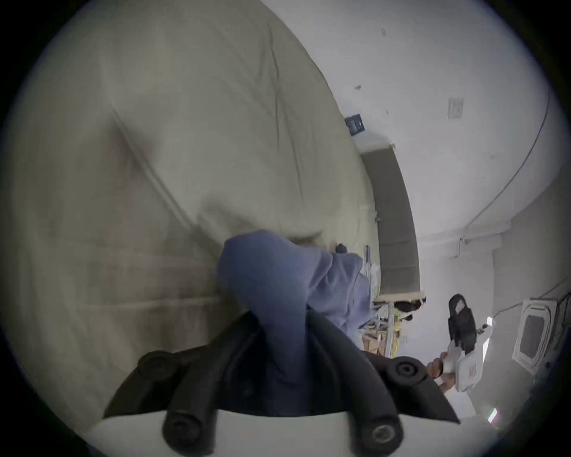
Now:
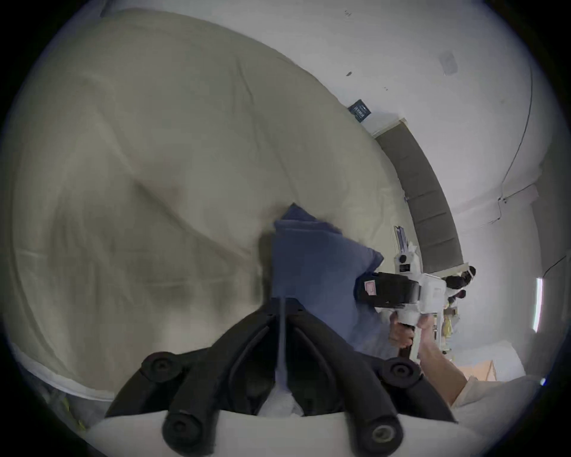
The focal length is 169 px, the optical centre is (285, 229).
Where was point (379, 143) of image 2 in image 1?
[363, 161]
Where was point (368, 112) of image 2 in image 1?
[362, 129]
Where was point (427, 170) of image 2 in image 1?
[403, 198]
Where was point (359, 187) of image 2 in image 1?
[346, 199]
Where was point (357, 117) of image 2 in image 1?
[351, 130]
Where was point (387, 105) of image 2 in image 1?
[382, 128]
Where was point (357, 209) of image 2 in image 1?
[342, 221]
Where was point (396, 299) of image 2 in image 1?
moved
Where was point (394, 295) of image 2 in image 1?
moved
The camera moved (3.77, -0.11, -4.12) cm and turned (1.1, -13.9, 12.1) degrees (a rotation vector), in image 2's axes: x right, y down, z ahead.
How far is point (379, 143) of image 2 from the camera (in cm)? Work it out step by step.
In image 1: (363, 161)
Lens distortion: too large to triangulate
Estimated depth ≈ 110.6 cm
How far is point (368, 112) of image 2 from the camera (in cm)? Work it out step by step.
In image 1: (362, 129)
Lens distortion: too large to triangulate
Estimated depth ≈ 100.1 cm
